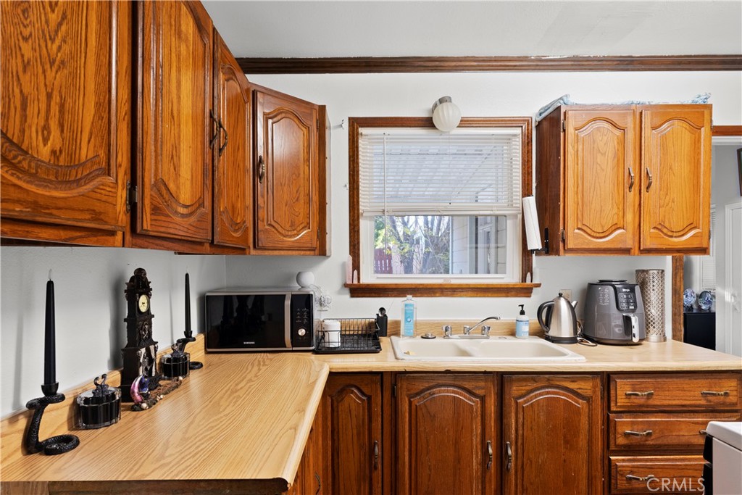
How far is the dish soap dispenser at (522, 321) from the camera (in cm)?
221.0
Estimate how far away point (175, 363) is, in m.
1.504
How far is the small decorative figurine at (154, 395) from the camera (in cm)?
133.8
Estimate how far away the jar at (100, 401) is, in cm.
110.5
